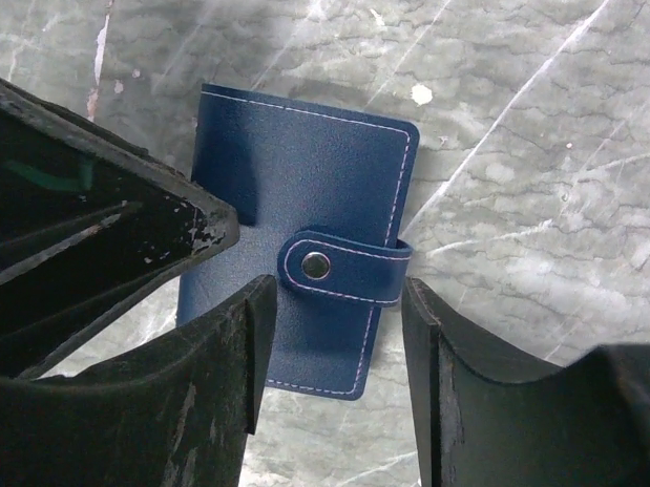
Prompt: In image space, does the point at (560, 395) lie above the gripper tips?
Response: No.

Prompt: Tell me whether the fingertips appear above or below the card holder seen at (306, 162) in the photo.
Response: Below.

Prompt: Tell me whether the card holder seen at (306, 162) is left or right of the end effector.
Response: Left.

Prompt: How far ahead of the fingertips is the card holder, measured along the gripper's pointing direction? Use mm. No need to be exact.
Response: About 33 mm.

